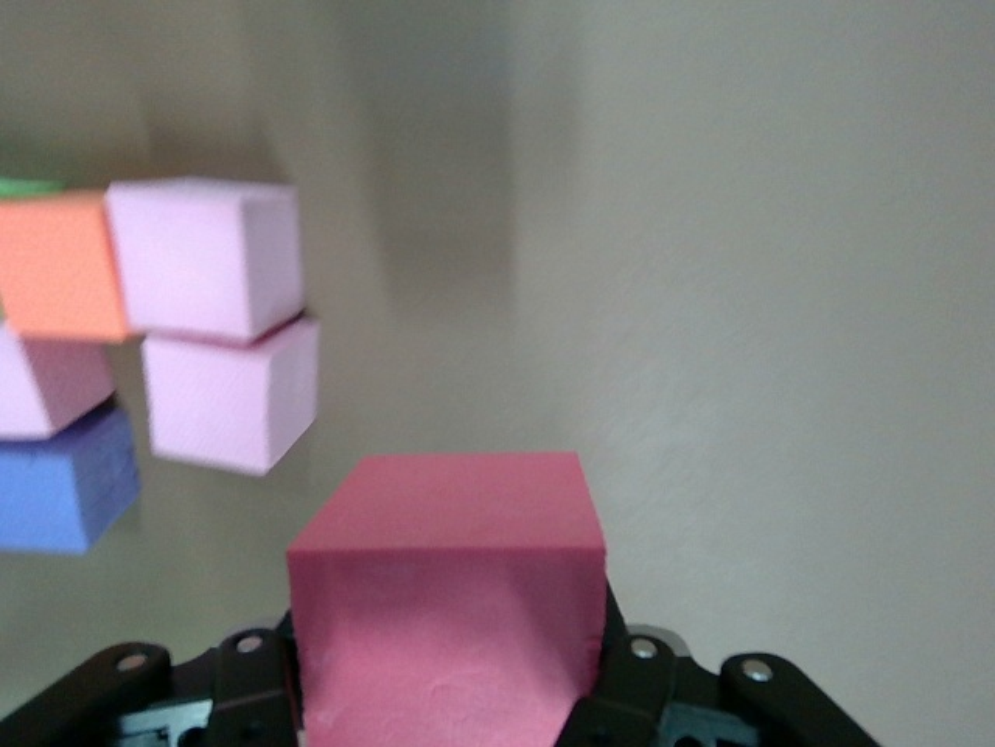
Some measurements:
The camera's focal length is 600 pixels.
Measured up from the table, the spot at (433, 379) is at 0.0 centimeters.
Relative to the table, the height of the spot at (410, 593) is 21.9 centimeters.
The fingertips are 17.7 centimeters off the table.
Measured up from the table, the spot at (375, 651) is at 22.1 centimeters.
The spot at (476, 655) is 22.0 centimeters above the table.
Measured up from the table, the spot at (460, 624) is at 21.9 centimeters.
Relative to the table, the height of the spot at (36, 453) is 5.7 centimeters.
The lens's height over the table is 30.6 centimeters.
